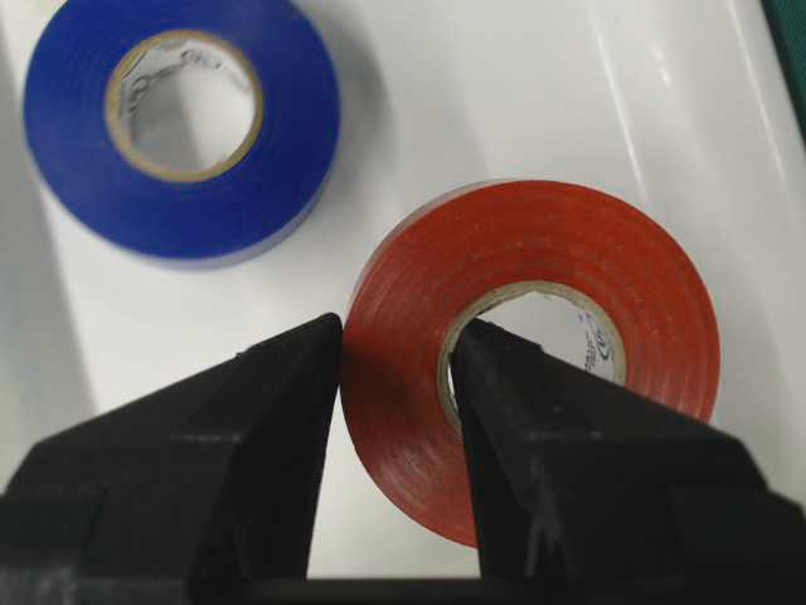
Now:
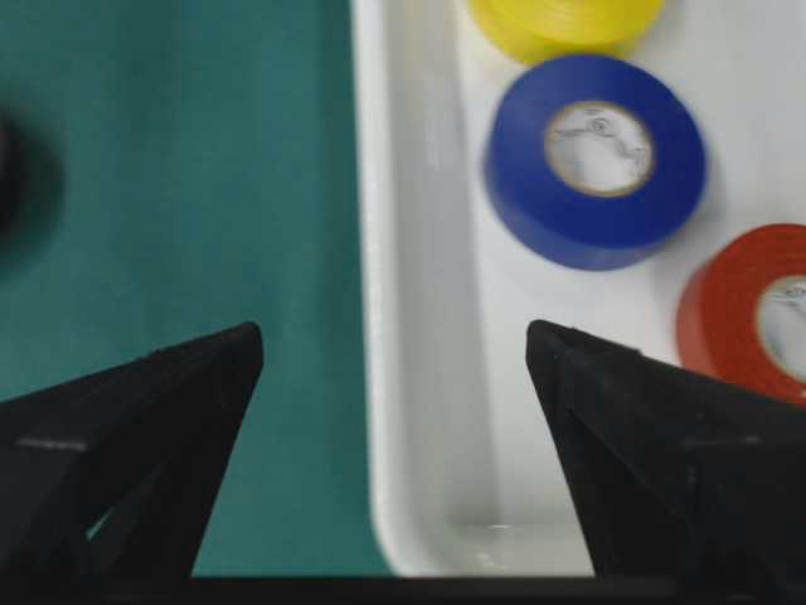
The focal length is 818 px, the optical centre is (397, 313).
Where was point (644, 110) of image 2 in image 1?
[240, 32]
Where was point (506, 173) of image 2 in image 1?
[60, 175]
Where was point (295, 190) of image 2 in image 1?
out of view
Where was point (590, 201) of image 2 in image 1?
[184, 189]
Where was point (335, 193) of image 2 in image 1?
out of view
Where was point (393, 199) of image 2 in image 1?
out of view
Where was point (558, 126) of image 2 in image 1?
[131, 76]
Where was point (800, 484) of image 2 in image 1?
on the gripper
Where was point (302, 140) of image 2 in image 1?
out of view
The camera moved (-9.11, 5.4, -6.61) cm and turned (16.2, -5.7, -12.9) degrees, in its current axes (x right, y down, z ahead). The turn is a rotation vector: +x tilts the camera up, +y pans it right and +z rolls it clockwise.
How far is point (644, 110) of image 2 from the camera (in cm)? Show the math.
Match in image 1: (240, 32)
Lens distortion: small
With the camera's turn undone = (240, 32) rotated by (-16.2, 5.7, 12.9) degrees = (366, 257)
Disparity in x = 366 − 644 = -278 px
Pixels from centre = 366 − 397 = -31 px
Depth = (focal length × move right − pixels from centre × move ahead) / disparity = (818 × (-9.11) − (-31) × (-6.61)) / (-278) = (-7451.98 − 204.91) / (-278) = -7656.89 / (-278) = 27.5 cm
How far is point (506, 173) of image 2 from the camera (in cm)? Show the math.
Match in image 1: (60, 175)
Lens distortion: small
With the camera's turn undone = (60, 175) rotated by (-16.2, 5.7, 12.9) degrees = (168, 348)
Disparity in x = 168 − 506 = -338 px
Pixels from centre = 168 − 397 = -229 px
Depth = (focal length × move right − pixels from centre × move ahead) / disparity = (818 × (-9.11) − (-229) × (-6.61)) / (-338) = (-7451.98 − 1513.69) / (-338) = -8965.67 / (-338) = 26.5 cm
